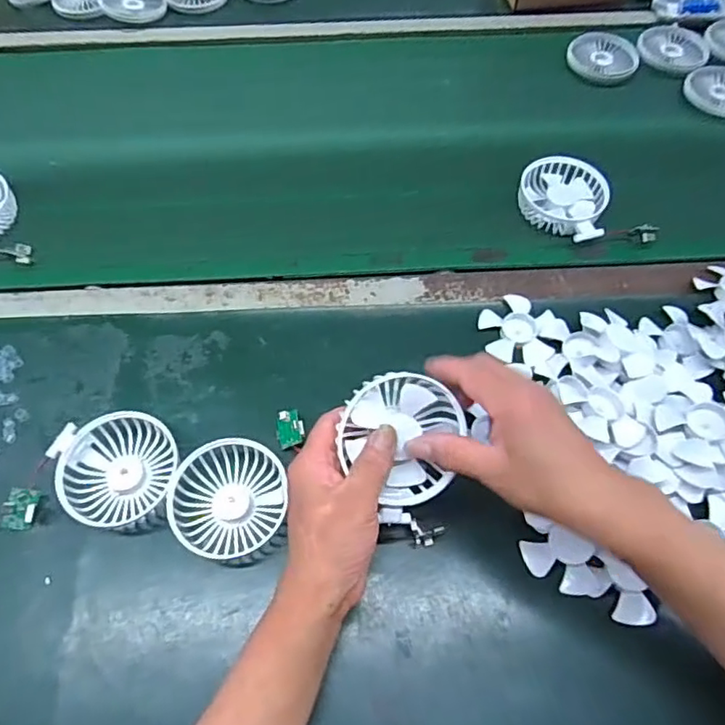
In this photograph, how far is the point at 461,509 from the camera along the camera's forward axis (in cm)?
46.9

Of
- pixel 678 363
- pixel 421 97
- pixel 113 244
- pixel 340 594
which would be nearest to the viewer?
pixel 340 594

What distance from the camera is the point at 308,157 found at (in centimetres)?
66.3

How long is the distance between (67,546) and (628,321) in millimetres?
513

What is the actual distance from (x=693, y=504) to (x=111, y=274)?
0.62 m

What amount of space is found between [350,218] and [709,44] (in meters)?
0.53

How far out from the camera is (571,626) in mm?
436

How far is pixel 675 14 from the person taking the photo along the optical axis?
0.75 meters

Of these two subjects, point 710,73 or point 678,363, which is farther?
point 710,73

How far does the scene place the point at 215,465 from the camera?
46.6cm

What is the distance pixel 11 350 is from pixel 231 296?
0.20m

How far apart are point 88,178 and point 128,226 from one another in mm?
66

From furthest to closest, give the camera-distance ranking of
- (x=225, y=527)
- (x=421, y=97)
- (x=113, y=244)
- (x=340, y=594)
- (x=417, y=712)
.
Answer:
(x=421, y=97) > (x=113, y=244) > (x=225, y=527) > (x=417, y=712) > (x=340, y=594)

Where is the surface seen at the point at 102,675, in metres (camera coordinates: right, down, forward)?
(-0.183, 0.219, 0.409)

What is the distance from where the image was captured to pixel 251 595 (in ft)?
1.43

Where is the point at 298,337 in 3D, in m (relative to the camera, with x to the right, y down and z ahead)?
(-0.060, -0.024, 0.535)

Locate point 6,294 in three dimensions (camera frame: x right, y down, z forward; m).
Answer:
(-0.345, -0.067, 0.550)

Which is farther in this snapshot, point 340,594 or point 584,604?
point 584,604

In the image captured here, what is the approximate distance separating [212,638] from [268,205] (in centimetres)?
46.5

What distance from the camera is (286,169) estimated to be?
667mm

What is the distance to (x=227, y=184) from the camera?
2.193 ft

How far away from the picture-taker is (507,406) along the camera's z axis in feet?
1.14

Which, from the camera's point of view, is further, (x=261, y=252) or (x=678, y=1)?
(x=678, y=1)
